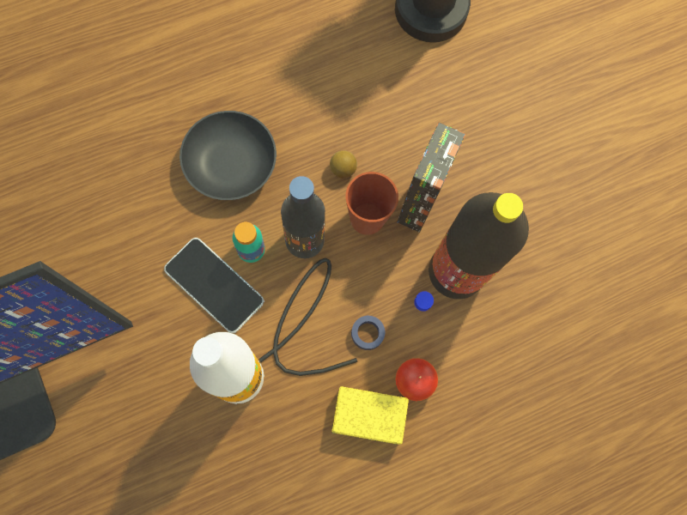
* **the cap @ x=423, y=301 depth from viewpoint:** 1.066 metres.
* **the ball @ x=343, y=164 minus the box @ x=430, y=176 depth:** 0.167 metres.
* **depth to the sponge @ x=370, y=415:** 1.001 metres.
* **lens-to-surface at x=385, y=219 distance:** 1.011 metres.
* **the surface at x=260, y=176 depth:** 1.112 metres.
* **camera depth of the surface at x=227, y=269:** 1.078 metres.
* **the cap @ x=423, y=301 to the sponge @ x=370, y=415 straight line:** 0.187 metres.
